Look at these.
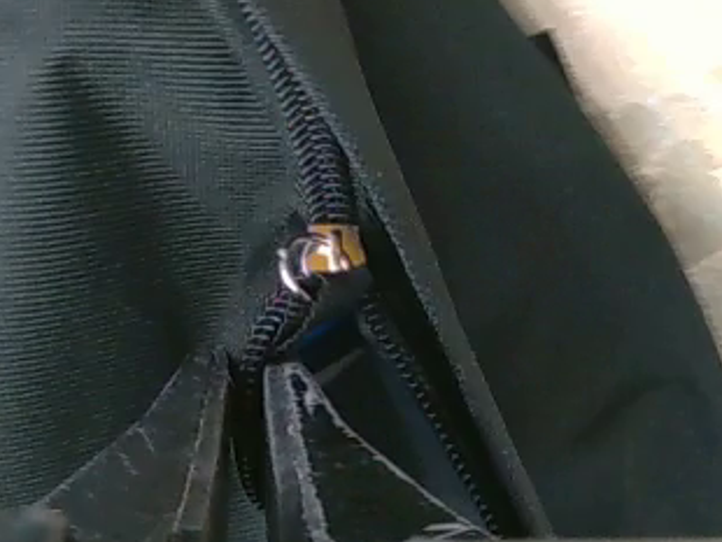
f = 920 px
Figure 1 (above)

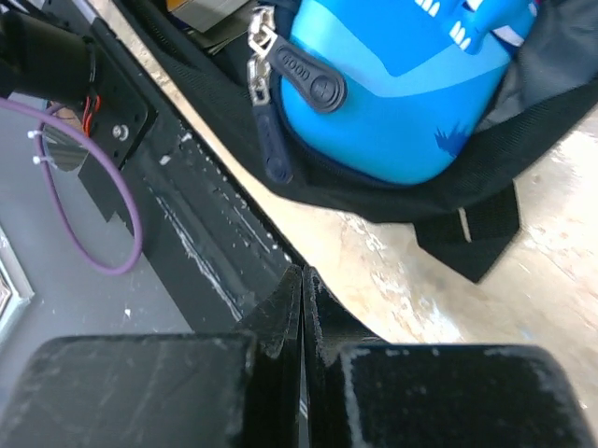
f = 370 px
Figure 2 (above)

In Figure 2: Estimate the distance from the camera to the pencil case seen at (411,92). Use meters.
around 0.136 m
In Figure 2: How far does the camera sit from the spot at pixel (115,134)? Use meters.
around 0.316 m
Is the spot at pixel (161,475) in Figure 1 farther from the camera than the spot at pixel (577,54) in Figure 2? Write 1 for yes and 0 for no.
0
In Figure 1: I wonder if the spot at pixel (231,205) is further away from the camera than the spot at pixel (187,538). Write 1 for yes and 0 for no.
1
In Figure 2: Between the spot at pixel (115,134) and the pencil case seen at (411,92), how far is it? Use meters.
around 0.274 m
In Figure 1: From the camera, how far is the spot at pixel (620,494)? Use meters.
around 0.179 m
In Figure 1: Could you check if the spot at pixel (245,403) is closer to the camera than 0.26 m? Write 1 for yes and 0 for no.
1
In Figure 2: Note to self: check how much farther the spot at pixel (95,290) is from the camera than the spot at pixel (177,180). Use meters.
around 0.060 m
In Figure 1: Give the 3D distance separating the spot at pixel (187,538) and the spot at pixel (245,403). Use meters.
around 0.060 m
